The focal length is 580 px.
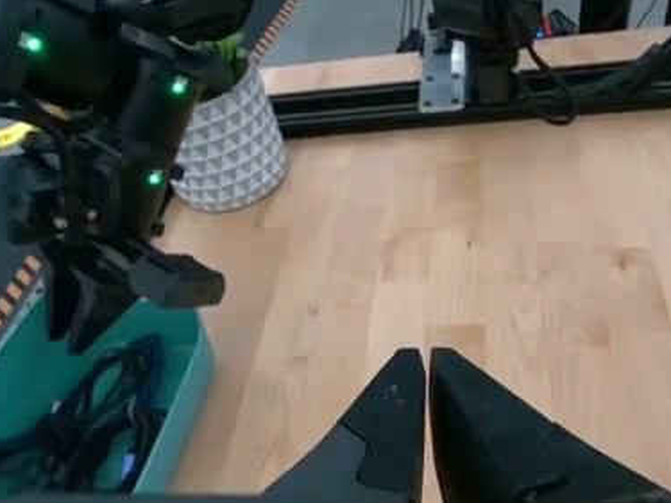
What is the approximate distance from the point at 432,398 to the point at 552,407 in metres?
0.337

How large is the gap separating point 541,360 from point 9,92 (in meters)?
0.371

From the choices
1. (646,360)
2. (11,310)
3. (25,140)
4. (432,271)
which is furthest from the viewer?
(11,310)

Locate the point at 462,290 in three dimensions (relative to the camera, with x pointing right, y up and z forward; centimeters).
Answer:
(10.8, -3.4, 48.4)

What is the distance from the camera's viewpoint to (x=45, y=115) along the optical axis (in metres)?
0.312

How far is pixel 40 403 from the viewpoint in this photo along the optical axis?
0.458m

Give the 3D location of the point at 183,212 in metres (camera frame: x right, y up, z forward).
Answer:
(-0.165, 0.042, 0.647)

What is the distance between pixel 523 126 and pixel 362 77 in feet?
0.767

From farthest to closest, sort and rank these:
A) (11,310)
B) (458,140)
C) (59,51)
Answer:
1. (11,310)
2. (458,140)
3. (59,51)

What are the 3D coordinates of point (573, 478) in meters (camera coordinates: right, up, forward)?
(0.025, -0.024, 0.058)

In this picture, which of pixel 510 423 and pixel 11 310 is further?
pixel 11 310

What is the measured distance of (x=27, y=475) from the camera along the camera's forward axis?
41.0cm

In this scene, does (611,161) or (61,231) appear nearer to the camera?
(61,231)

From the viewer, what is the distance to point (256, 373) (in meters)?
0.470

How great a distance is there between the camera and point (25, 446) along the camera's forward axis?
0.421 meters

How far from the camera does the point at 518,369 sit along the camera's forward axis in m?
0.419

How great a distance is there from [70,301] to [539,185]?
420 millimetres

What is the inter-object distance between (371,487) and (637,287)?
0.457 metres

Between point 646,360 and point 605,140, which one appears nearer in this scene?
point 646,360

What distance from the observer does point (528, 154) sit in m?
0.591

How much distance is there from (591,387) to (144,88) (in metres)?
0.347

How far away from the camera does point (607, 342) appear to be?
16.44 inches

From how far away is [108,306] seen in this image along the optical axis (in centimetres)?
38.0
